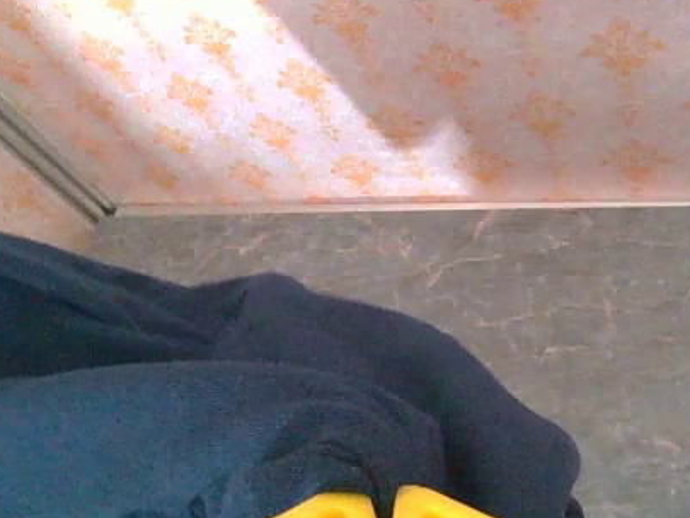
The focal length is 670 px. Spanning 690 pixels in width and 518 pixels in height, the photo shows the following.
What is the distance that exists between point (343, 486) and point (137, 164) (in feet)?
2.69

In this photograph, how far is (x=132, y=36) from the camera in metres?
0.66

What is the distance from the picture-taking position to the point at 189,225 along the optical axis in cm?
84.2

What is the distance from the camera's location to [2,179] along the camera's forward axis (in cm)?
86.3

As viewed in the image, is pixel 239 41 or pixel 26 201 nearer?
pixel 239 41

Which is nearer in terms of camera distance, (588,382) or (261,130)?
(588,382)

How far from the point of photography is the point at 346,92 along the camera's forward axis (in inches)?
24.62

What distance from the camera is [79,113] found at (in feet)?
2.63

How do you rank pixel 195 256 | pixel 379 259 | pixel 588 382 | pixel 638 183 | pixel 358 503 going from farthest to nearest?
pixel 195 256, pixel 379 259, pixel 638 183, pixel 588 382, pixel 358 503

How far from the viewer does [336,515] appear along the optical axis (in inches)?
3.18

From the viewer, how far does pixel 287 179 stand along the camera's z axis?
2.539 feet

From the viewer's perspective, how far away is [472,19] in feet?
1.68

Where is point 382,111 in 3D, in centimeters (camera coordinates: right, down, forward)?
(3.6, -13.9, 63.1)

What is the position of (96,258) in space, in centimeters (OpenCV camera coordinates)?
(-32.1, -0.1, 88.6)

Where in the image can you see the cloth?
[183, 413]

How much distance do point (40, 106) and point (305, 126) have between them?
35.1 centimetres

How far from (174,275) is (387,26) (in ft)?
1.33

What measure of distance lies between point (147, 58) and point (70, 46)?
89mm
